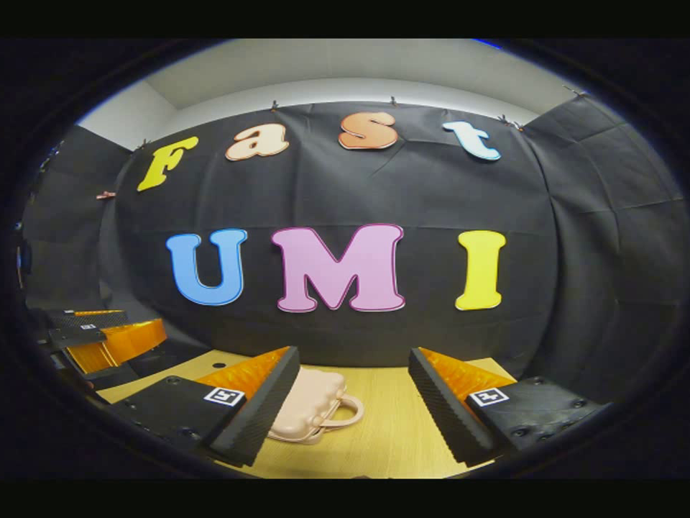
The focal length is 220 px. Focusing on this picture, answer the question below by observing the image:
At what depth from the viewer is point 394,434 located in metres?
0.326

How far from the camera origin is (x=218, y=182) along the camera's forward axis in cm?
60.1

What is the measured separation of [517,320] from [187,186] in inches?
50.93

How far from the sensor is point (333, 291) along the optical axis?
2.012 ft

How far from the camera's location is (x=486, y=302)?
0.574 meters

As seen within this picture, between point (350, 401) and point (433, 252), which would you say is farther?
point (433, 252)

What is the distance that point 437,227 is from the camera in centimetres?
57.9

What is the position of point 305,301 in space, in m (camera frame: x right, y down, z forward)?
(-0.116, 0.142, 0.627)

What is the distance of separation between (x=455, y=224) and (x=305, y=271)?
1.524 ft

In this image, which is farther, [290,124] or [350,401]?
[290,124]

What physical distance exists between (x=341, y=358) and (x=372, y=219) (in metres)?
0.501

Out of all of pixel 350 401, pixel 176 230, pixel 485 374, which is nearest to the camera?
pixel 485 374

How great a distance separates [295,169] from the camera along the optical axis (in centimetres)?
61.4

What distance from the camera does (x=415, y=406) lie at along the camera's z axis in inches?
17.22

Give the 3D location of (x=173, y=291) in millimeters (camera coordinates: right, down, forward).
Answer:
(-599, 110, 558)

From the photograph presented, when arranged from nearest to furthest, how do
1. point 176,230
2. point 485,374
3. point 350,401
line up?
point 485,374, point 350,401, point 176,230

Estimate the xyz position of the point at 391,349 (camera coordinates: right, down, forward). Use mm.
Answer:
(146, 319, 619)

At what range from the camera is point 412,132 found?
0.572 m

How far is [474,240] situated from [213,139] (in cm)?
99.3

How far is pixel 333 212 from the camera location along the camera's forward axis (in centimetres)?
60.5

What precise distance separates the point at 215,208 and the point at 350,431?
0.837 m

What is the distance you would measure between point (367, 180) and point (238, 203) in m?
0.422
